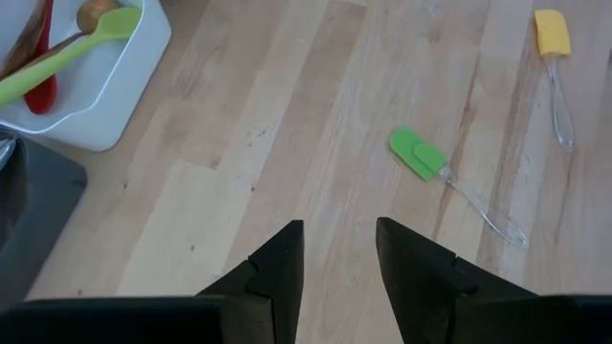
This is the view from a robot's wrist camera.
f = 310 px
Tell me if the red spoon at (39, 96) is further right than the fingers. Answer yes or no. no
